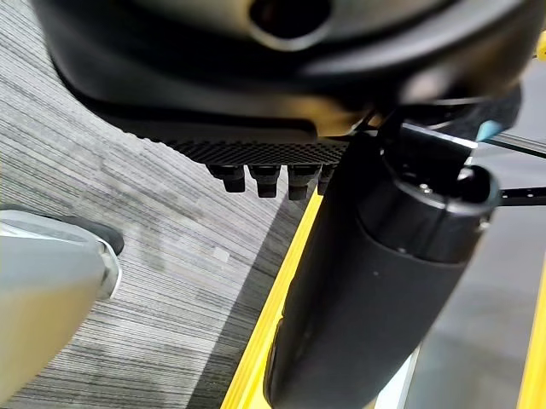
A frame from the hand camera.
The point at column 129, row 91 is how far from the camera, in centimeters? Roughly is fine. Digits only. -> 5
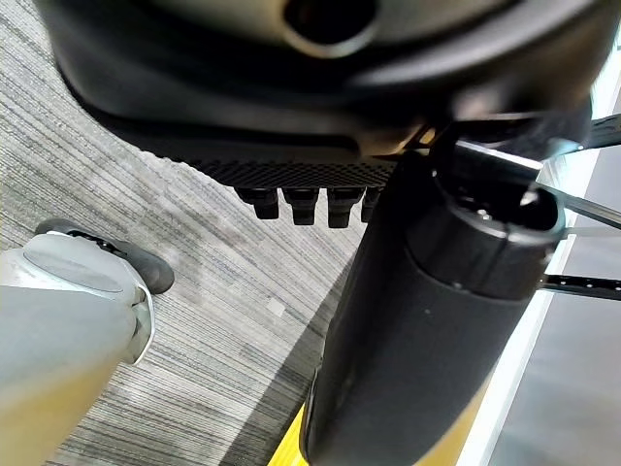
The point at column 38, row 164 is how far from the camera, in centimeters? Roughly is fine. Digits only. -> 43
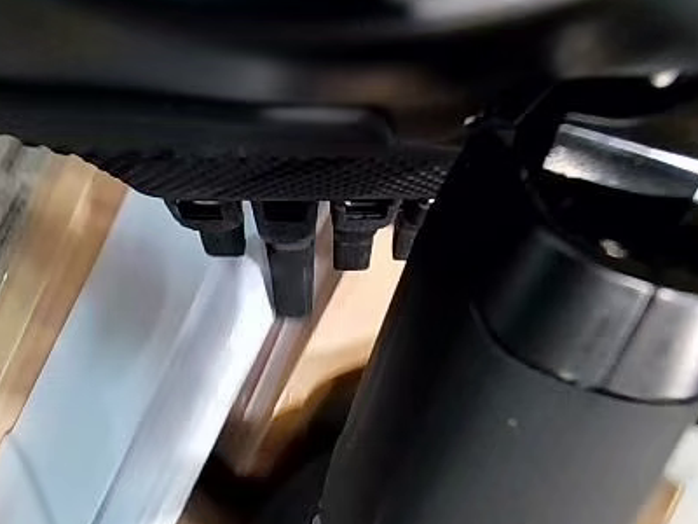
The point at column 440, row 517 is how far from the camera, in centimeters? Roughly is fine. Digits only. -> 8
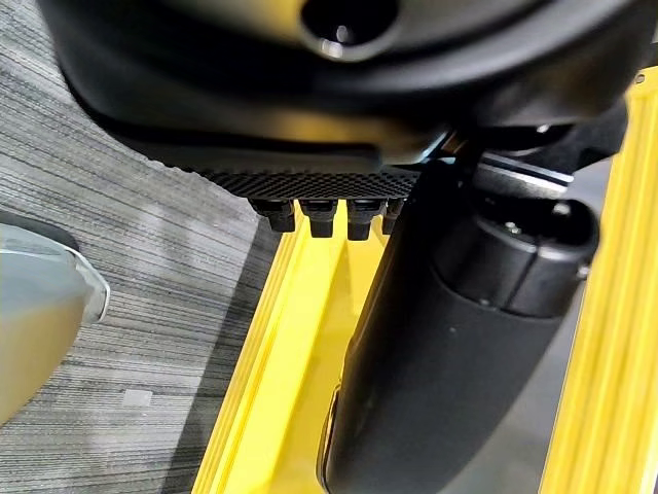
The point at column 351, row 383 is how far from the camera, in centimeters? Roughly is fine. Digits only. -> 10
